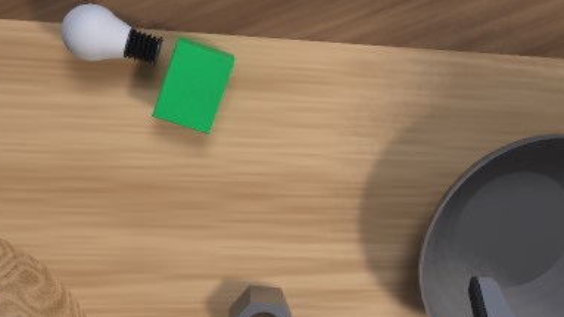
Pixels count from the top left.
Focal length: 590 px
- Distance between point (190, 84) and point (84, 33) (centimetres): 4.3 cm
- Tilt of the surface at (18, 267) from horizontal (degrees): 83°
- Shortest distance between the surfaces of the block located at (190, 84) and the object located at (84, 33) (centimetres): 0.5 cm
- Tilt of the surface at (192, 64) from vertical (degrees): 90°
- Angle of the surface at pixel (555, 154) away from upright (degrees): 51°
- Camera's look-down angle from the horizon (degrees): 69°
